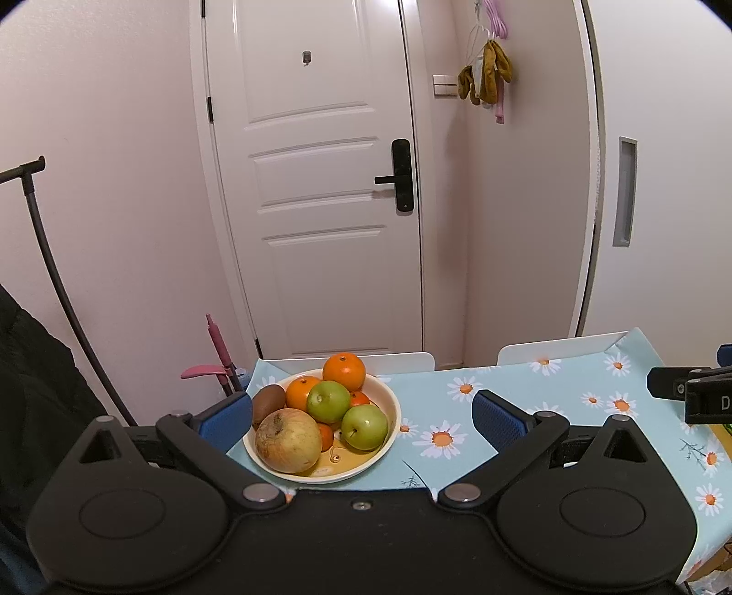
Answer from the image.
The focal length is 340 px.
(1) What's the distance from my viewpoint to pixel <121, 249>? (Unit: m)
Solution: Roughly 0.726 metres.
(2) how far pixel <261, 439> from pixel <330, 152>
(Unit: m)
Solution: Approximately 1.103 metres.
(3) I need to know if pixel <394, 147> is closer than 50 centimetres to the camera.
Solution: No
